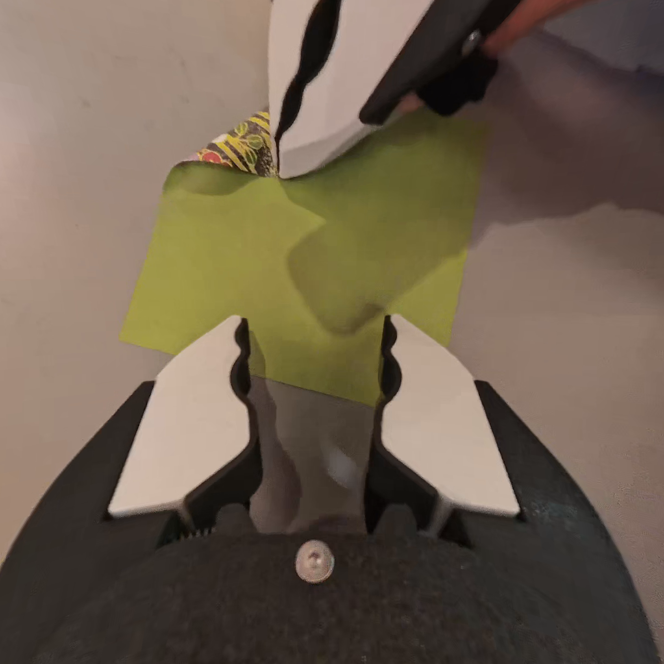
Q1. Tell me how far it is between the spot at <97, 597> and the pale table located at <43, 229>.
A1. I get 18.5 cm.

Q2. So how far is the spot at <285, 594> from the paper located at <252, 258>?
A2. Approximately 13.9 cm.

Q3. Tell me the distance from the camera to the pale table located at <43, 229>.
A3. Depth: 15.7 cm.

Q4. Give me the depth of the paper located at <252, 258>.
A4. 15.7 cm.

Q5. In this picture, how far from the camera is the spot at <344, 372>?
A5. 14.8 cm from the camera.

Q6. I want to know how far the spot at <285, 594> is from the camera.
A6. Approximately 4.4 cm.

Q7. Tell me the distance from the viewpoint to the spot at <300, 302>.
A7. The spot at <300, 302> sits about 15.4 cm away.

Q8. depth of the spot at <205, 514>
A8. Its depth is about 6.3 cm.

